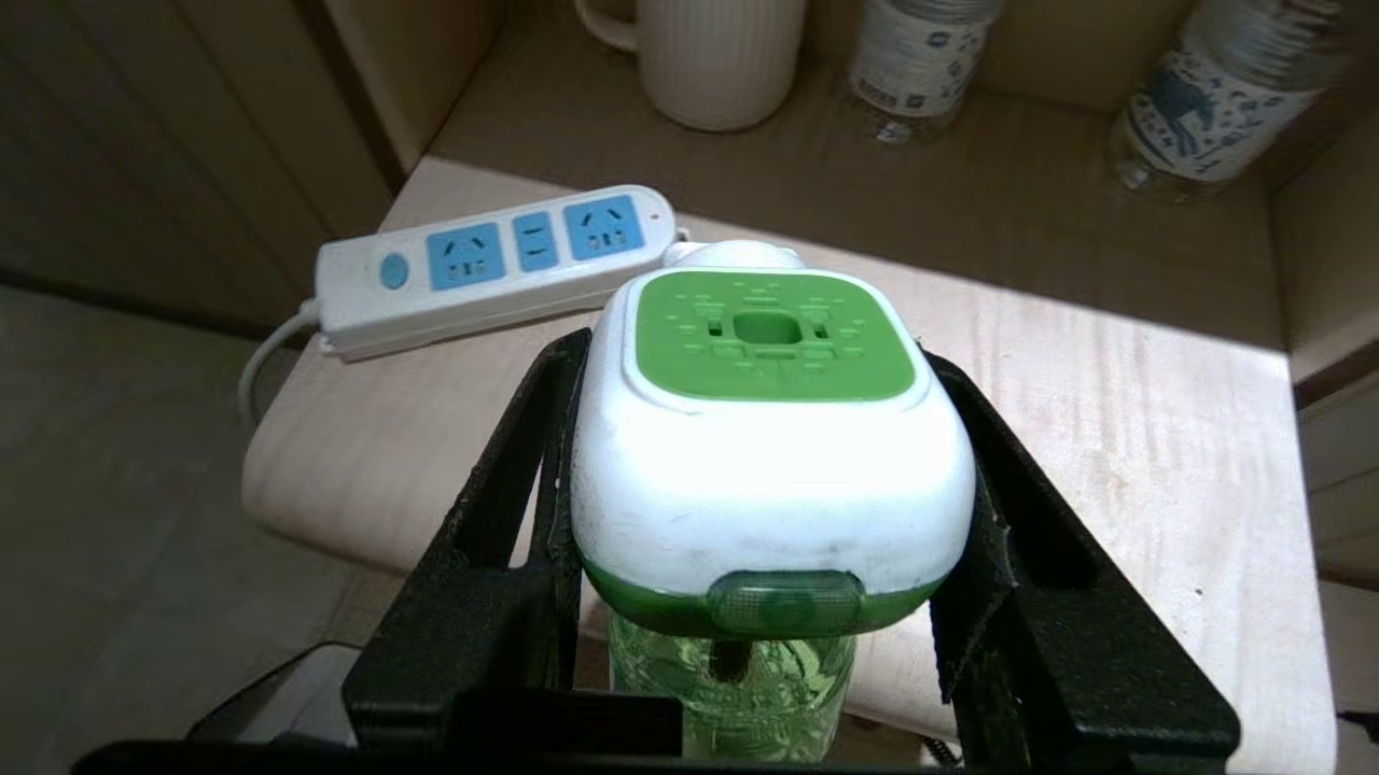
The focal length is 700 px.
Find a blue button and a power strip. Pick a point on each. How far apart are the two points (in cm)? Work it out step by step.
Blue button: pixel (394, 265), depth ~ 34.1 cm
Power strip: pixel (453, 278), depth ~ 33.9 cm
Offset across the image ~ 3.0 cm
Depth offset = 34.1 - 33.9 = 0.2 cm
Straight-line distance = sqrt(offset across the image**2 + depth offset**2) = sqrt(3.0**2 + 0.2**2) = 3.0 cm
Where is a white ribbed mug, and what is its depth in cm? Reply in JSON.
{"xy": [715, 46], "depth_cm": 37.1}
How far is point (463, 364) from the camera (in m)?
0.352
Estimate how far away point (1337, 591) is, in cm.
105.6
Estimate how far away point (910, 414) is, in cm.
8.1
